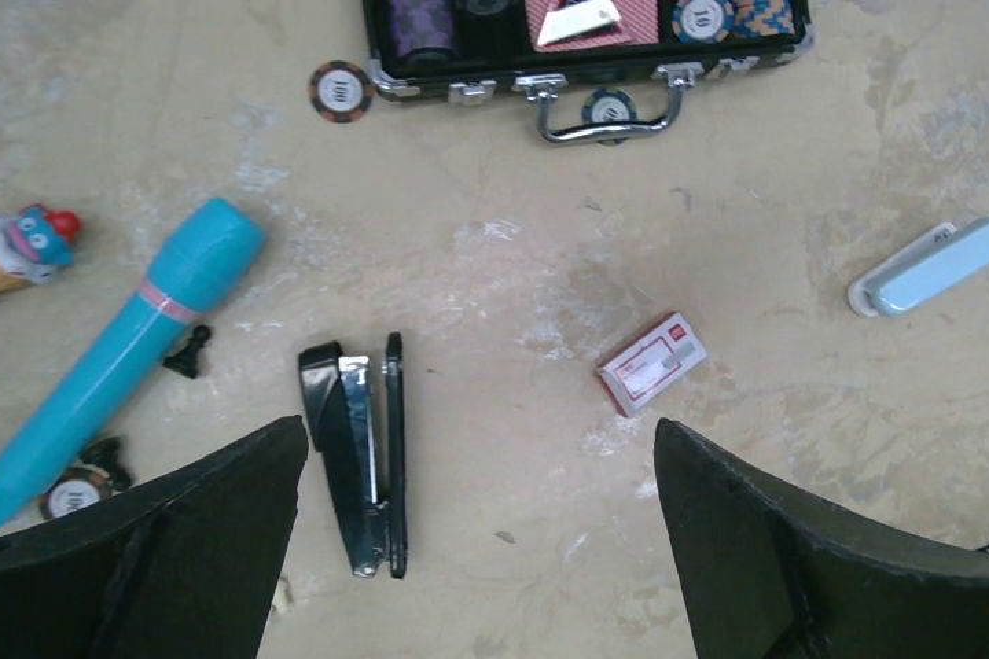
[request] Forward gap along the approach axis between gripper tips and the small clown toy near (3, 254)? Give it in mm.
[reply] 164 millimeters
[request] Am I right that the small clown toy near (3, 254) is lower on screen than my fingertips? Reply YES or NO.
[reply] NO
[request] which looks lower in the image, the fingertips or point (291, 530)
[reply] point (291, 530)
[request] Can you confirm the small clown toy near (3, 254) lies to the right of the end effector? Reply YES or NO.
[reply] NO
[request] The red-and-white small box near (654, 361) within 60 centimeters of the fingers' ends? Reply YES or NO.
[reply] YES
